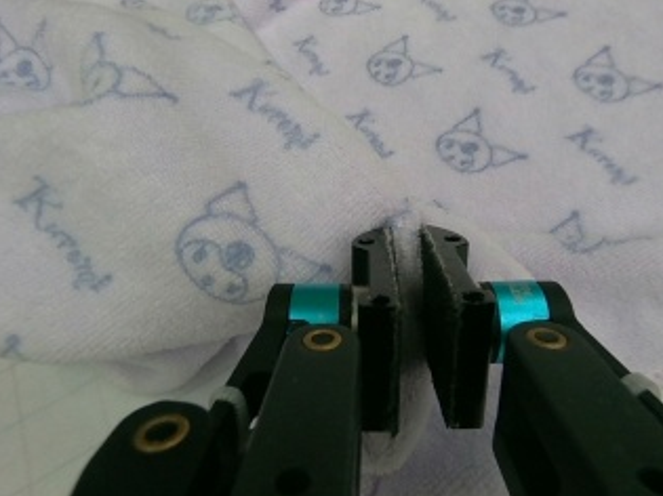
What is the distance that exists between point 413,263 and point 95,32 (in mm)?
144

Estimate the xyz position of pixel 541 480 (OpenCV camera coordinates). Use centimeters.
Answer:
(2.9, 3.2, 6.1)

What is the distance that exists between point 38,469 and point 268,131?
0.113 metres

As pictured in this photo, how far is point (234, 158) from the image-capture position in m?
0.130

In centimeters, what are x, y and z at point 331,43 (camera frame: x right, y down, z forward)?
(0.0, -8.9, 19.8)

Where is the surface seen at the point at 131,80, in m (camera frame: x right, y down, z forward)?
(-0.064, -0.053, 0.149)

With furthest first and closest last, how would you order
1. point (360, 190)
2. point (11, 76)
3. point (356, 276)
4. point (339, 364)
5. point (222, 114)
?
point (11, 76) → point (222, 114) → point (360, 190) → point (356, 276) → point (339, 364)

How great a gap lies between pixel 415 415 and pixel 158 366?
0.064 metres

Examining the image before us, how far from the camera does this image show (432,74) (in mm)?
177

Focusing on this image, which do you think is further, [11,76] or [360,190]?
[11,76]

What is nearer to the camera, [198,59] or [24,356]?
[24,356]

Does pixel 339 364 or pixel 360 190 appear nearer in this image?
pixel 339 364

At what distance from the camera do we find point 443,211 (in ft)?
0.442

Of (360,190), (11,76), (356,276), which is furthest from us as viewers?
(11,76)

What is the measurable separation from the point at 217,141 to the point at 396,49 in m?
0.096

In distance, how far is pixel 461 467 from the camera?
0.090 m

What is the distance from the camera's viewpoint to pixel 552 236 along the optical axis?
0.418ft

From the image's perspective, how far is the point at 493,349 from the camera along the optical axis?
0.079m

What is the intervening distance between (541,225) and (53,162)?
0.468ft

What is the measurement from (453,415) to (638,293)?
0.071 metres

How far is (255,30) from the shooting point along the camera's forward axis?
0.211 meters

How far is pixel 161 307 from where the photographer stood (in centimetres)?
10.8

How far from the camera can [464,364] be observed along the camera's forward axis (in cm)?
7.9
